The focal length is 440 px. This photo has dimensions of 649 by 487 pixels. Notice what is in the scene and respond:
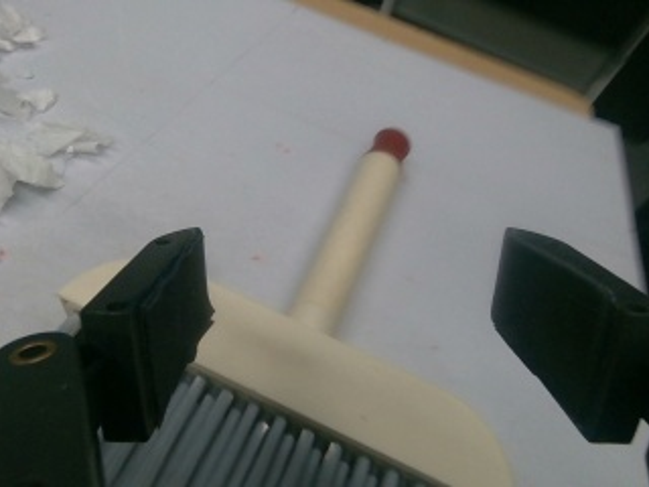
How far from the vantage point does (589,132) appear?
34.9 cm

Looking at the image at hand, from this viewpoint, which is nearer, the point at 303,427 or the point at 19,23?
the point at 303,427

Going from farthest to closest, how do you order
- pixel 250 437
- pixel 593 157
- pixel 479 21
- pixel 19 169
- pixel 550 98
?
pixel 479 21
pixel 550 98
pixel 593 157
pixel 19 169
pixel 250 437

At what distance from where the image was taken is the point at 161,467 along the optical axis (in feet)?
0.420

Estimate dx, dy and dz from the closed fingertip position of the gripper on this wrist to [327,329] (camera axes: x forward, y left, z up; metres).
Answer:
(0.065, 0.005, -0.028)

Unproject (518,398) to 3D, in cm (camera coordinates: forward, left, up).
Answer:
(18.6, -8.1, -6.5)

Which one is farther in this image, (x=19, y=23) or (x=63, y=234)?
(x=19, y=23)

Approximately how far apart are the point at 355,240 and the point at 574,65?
1550 millimetres

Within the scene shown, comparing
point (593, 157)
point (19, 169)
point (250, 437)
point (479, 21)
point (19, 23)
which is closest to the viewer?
point (250, 437)

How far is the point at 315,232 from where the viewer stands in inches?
8.52

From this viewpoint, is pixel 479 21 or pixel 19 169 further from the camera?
pixel 479 21

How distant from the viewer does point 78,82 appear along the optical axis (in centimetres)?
24.5

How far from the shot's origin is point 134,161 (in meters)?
0.218

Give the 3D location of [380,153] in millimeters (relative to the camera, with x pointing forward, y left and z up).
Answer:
(242, -30, 49)

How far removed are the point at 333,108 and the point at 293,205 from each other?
0.318 ft

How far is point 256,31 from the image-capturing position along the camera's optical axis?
32.8 centimetres

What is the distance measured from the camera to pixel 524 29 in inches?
55.36

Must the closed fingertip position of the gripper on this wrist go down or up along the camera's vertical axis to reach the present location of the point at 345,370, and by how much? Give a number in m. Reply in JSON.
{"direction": "down", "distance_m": 0.037}

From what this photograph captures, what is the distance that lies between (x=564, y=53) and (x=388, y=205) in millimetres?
1496

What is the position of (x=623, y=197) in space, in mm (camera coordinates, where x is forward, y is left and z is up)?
(303, -204, 31)

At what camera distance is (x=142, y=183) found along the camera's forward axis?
0.688 feet

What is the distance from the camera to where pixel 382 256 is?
8.56 inches

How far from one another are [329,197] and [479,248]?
8.5 centimetres

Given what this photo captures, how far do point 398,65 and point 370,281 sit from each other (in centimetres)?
21.3

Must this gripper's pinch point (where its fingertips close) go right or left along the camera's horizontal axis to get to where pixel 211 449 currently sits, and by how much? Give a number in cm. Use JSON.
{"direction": "left", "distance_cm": 4.1}

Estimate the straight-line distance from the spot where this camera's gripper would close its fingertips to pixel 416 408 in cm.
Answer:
6.5

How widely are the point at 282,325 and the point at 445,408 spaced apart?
0.205 ft
